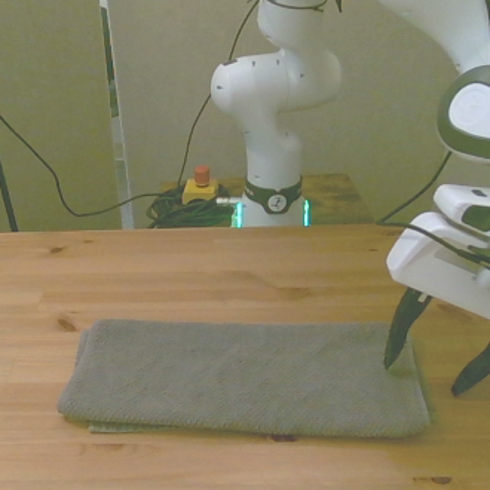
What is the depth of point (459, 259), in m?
0.578
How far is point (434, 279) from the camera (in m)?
0.587
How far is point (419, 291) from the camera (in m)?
0.601
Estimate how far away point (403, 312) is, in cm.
62.0
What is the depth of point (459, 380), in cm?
64.8
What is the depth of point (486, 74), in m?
0.557
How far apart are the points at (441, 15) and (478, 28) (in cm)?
4.5
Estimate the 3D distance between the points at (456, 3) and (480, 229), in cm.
29.1
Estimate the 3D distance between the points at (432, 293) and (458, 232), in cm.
7.6
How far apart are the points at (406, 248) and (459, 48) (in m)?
0.288
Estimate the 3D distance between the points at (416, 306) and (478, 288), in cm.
6.1
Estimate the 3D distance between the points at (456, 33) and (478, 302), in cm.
32.6
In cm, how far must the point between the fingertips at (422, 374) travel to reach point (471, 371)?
5.0
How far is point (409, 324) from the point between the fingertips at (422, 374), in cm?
7.2
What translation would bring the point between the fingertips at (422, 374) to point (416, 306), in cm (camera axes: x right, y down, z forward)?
-2.3, -7.8, -4.1
